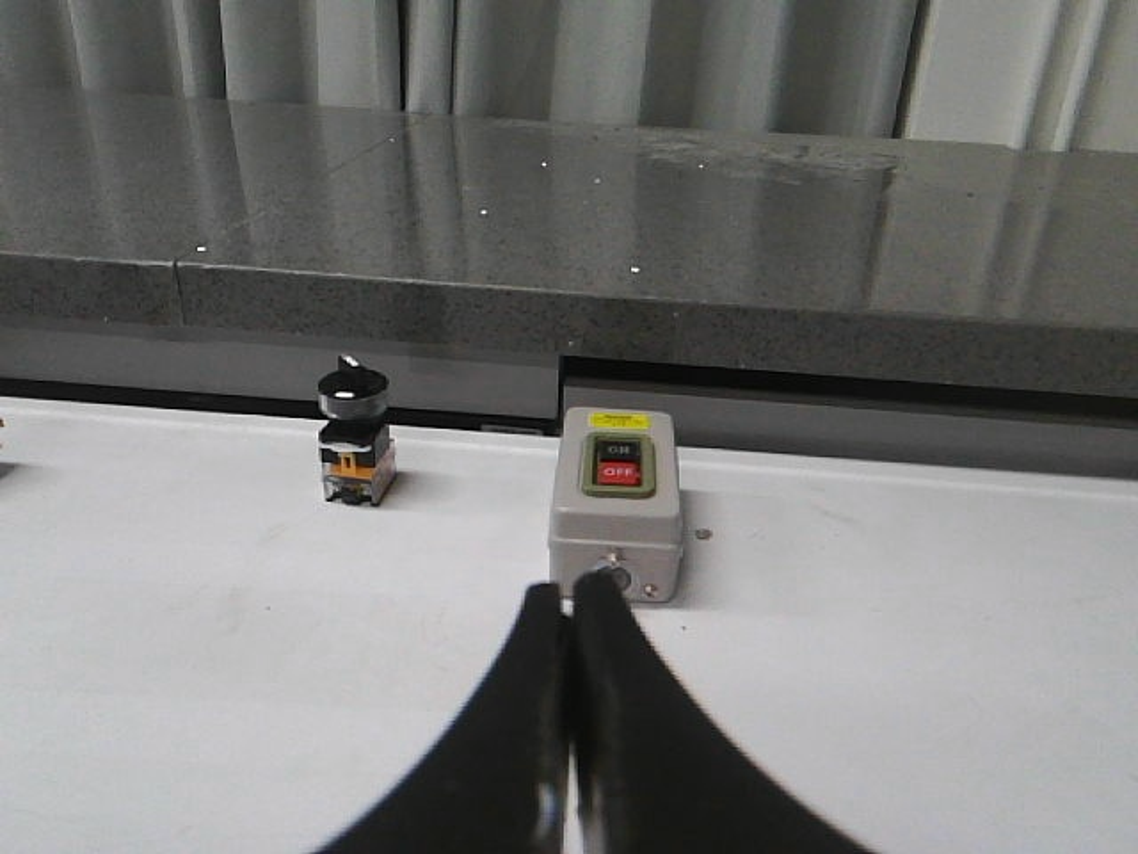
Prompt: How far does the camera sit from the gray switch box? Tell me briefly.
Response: About 0.380m.

